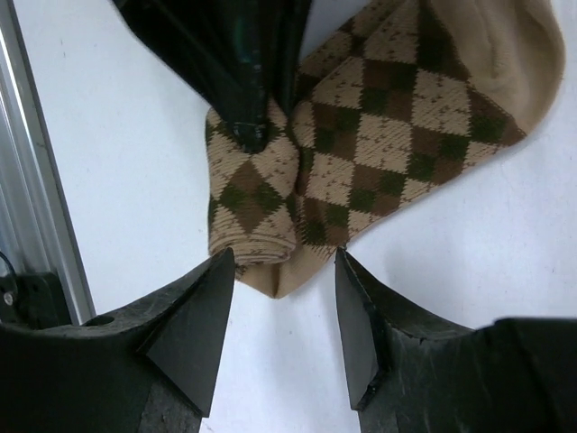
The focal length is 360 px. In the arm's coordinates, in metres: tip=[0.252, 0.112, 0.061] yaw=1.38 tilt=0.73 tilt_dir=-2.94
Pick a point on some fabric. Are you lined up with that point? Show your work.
Fabric: at (421, 87)
Spot straight below the gripper: (299, 245)
Error right in the image ≈ 0.050 m
Error up in the image ≈ 0.072 m
Image right, in the arm's axes = (cos(yaw), sin(yaw)) = (cos(1.38), sin(1.38)) = (0.190, 0.982)
Image up, in the arm's axes = (-sin(yaw), cos(yaw)) = (-0.982, 0.190)
Move = error right · image right + error up · image up = 0.050 · (0.190, 0.982) + 0.072 · (-0.982, 0.190) = (-0.061, 0.063) m
Target = tip + move = (0.252, 0.112) + (-0.061, 0.063) = (0.191, 0.175) m
Distance to move = √((-0.061)² + 0.063²) = 0.088 m
Lined up (within 0.02 m)? 0.088 ≥ 0.02, so no
